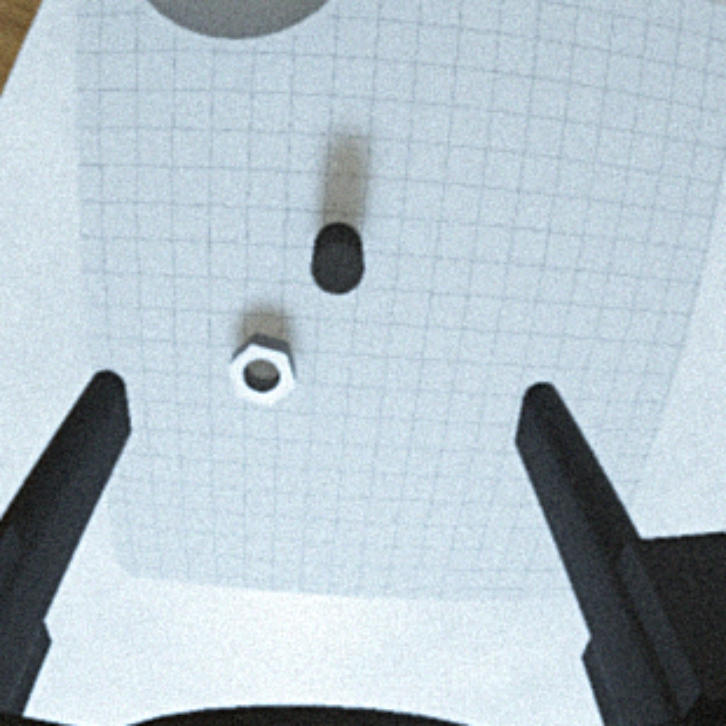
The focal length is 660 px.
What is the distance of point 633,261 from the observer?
274 millimetres

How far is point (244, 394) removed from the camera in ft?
0.926

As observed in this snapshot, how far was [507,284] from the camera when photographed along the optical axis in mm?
278

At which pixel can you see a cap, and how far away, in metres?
(338, 258), 0.238 metres

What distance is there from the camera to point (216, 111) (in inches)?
9.52

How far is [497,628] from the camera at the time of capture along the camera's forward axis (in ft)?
1.240

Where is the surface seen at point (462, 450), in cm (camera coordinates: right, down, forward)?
(4.8, 4.2, 31.5)

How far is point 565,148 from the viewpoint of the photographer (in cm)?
25.2

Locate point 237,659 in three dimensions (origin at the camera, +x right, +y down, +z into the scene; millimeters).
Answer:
(-77, 189, 386)

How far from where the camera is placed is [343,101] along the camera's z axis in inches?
9.53

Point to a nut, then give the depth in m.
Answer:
(254, 382), 0.288 m

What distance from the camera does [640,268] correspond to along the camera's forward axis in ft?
0.905
